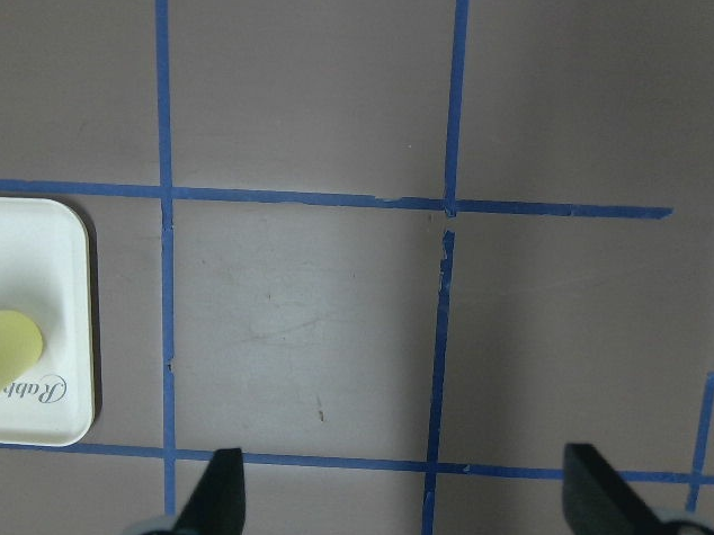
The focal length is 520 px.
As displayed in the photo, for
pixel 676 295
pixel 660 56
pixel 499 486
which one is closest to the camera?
pixel 660 56

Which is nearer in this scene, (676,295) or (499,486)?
(676,295)

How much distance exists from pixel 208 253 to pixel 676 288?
40.3cm

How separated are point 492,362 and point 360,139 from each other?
0.738 ft

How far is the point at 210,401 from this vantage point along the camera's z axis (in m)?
0.47

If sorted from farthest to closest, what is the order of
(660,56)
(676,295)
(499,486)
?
(499,486) > (676,295) > (660,56)

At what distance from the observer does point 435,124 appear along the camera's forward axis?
429 millimetres

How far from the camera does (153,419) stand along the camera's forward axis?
1.572 ft

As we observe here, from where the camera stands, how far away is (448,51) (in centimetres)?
41.9

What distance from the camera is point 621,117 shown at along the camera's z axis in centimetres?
42.4

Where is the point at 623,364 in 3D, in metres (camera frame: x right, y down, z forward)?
(0.235, 0.085, 0.458)

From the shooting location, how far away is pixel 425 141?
0.43 metres

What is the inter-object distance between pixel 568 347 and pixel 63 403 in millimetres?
456

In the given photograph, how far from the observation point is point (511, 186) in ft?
1.43

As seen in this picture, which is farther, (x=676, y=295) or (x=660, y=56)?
(x=676, y=295)

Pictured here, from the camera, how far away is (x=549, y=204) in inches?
17.22

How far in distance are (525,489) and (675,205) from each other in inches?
11.16

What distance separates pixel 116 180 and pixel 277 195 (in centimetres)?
13.7

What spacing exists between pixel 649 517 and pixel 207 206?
1.309ft

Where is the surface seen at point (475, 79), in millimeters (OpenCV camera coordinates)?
(96, -152, 422)

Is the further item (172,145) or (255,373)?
(255,373)

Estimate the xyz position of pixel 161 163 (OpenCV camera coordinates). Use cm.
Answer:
(-16.4, -8.7, 44.1)

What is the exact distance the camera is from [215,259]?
45.3 centimetres
